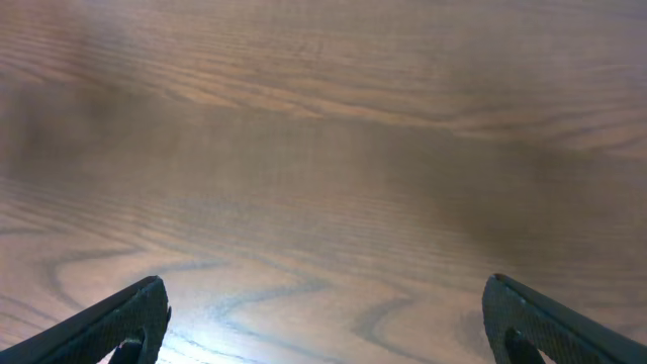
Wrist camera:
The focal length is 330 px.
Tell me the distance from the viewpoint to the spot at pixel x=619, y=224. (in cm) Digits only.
31.7
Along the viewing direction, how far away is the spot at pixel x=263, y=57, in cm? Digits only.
41.2
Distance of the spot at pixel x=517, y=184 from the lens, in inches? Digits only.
13.3
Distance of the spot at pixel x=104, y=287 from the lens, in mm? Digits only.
330
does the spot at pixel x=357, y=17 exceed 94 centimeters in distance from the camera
no
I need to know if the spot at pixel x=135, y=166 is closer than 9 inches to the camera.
no
